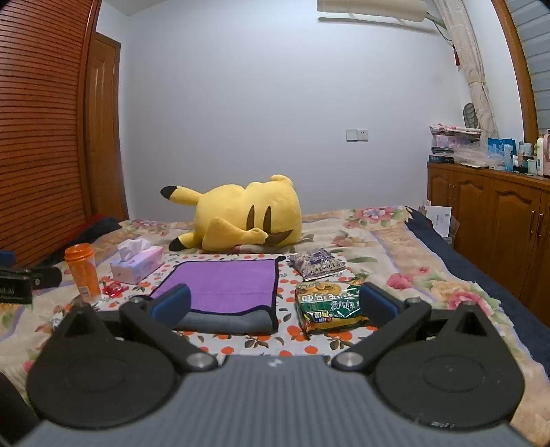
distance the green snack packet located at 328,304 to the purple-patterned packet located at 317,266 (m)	0.20
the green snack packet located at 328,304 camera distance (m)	0.43
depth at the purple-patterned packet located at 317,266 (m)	0.63
